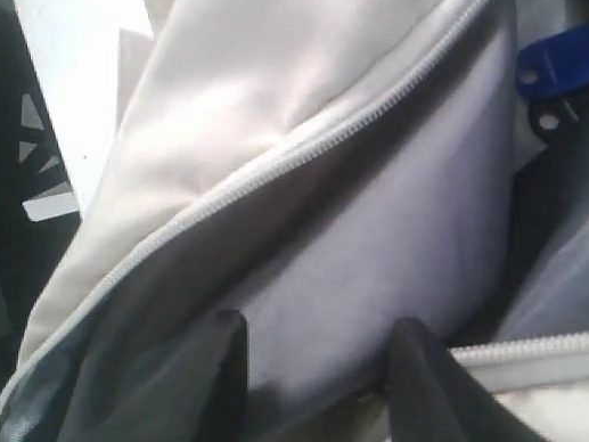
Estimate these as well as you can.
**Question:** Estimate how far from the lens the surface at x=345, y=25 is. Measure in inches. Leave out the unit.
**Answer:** 5.1

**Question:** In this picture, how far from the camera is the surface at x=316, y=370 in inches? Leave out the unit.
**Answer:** 5.1

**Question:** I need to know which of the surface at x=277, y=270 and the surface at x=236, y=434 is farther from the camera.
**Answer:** surface at x=277, y=270

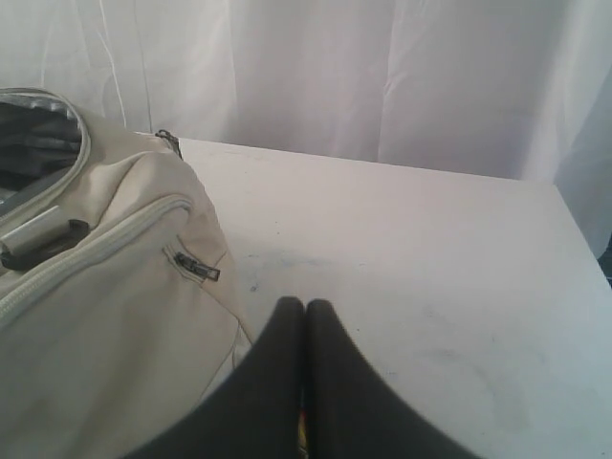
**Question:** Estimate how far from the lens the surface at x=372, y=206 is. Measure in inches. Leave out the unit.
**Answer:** 25.0

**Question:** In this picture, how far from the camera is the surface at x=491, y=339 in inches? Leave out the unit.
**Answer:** 17.7

